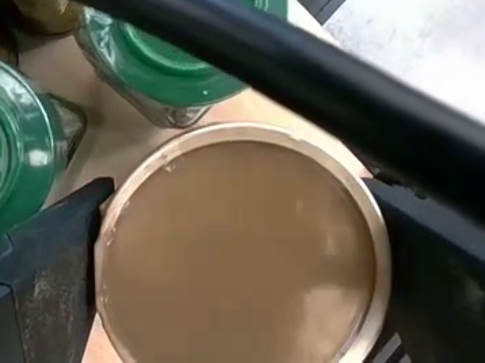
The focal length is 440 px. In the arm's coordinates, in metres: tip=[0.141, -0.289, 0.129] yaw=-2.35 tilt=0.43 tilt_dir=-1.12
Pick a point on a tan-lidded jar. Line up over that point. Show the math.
Tan-lidded jar: at (243, 248)
Going straight down, the gripper lands at: (236, 197)
Offset right in the picture ≈ -0.004 m
Offset up in the picture ≈ -0.008 m
Picture right, in the arm's axes = (cos(yaw), sin(yaw)) = (cos(-2.35), sin(-2.35)) = (-0.703, -0.711)
Picture up, in the arm's axes = (-sin(yaw), cos(yaw)) = (0.711, -0.703)
Move = offset right × picture right + offset up × picture up = -0.004 × (-0.703, -0.711) + (-0.008) × (0.711, -0.703) = (-0.003, 0.008) m
Goal = tip + move = (0.141, -0.289) + (-0.003, 0.008) = (0.138, -0.281) m
Length of the move = √((-0.003)² + 0.008²) = 0.009 m
Lined up already (within 0.02 m)? 0.009 < 0.02, so yes
